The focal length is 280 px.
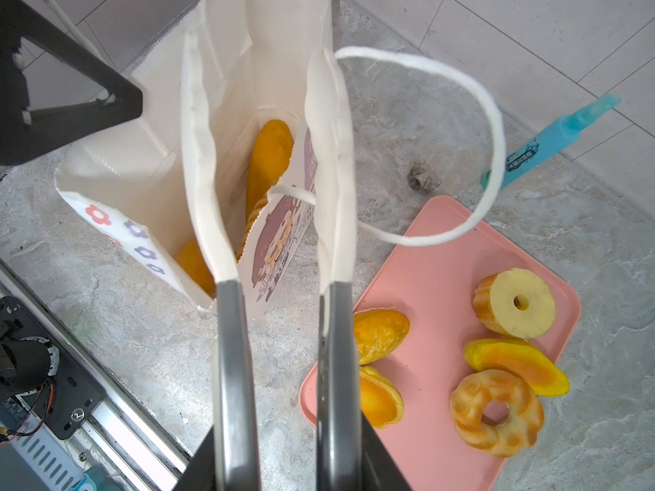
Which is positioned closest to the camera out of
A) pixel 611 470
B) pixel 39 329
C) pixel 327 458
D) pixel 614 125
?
pixel 327 458

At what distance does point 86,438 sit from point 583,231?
31.18 inches

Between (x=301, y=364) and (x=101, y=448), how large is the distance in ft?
0.929

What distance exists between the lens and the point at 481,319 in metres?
0.423

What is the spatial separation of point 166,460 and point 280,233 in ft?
1.130

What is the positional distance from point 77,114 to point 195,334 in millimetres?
298

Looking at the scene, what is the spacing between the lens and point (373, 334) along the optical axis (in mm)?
354

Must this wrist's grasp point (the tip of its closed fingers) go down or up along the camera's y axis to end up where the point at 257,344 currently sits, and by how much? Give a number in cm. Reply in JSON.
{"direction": "down", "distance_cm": 7.7}

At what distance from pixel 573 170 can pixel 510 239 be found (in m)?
0.172

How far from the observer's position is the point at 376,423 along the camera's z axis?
33.0 cm

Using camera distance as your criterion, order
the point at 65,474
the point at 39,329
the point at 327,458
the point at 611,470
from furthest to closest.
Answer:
the point at 611,470 > the point at 39,329 > the point at 65,474 > the point at 327,458

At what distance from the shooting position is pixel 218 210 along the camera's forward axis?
0.083 meters

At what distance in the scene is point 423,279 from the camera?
44.0cm

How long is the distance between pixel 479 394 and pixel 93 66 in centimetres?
48.0

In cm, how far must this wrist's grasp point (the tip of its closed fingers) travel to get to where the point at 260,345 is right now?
31.1

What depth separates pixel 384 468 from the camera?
0.226 ft

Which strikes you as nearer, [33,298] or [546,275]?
[33,298]

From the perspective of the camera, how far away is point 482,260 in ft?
1.520

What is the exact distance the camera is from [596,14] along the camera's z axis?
432 millimetres

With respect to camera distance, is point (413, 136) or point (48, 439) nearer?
point (48, 439)

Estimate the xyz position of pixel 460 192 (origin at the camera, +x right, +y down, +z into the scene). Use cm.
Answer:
(21.1, -7.7, 49.3)

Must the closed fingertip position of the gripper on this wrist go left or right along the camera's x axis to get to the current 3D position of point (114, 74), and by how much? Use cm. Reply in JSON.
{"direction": "left", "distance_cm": 11.0}

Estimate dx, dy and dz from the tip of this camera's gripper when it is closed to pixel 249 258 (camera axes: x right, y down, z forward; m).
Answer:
(-0.035, -0.049, 0.075)

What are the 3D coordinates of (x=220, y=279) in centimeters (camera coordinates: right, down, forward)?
(-3.0, 0.9, 7.3)

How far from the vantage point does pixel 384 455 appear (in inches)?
2.91

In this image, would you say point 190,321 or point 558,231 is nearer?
point 190,321

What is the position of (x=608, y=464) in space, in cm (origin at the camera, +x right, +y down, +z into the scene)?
(38.5, 28.3, 42.1)
